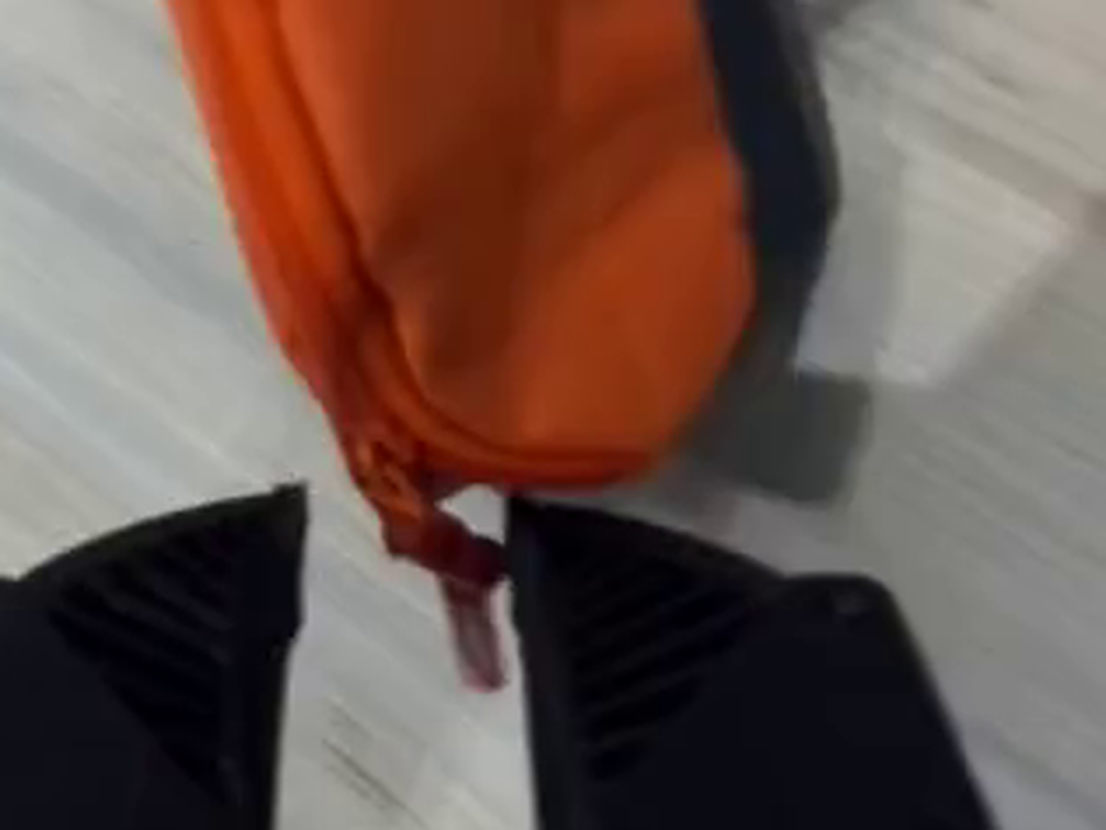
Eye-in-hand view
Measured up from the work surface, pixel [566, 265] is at 6 centimetres.
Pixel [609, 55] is 5 centimetres above the work surface.
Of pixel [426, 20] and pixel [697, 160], pixel [426, 20] is higher.
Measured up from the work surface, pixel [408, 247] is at 8 centimetres.
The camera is 23 centimetres above the work surface.
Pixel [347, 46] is 9 centimetres above the work surface.
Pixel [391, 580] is 0 centimetres above the work surface.
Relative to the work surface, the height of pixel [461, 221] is 8 centimetres.
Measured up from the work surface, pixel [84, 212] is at 0 centimetres.
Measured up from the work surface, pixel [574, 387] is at 6 centimetres.
